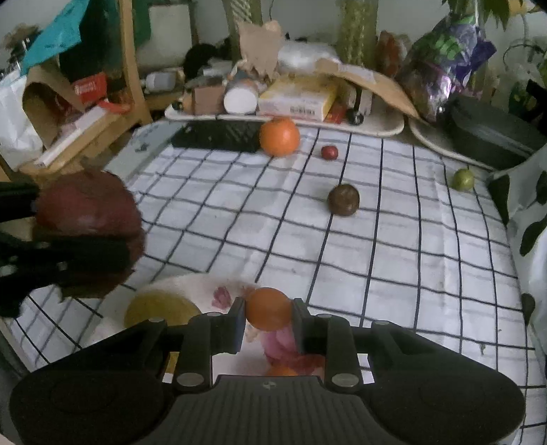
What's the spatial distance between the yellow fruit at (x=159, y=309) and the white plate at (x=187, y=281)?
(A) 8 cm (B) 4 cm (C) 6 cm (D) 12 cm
(B)
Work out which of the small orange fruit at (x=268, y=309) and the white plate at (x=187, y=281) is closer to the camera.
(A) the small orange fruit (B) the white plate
(A)
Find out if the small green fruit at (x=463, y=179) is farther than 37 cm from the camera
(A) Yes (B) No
(B)
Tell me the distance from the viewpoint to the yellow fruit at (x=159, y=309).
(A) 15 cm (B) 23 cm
(A)
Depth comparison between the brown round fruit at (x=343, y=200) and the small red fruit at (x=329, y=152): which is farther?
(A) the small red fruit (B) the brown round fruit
(A)
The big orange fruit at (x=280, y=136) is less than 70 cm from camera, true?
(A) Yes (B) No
(A)
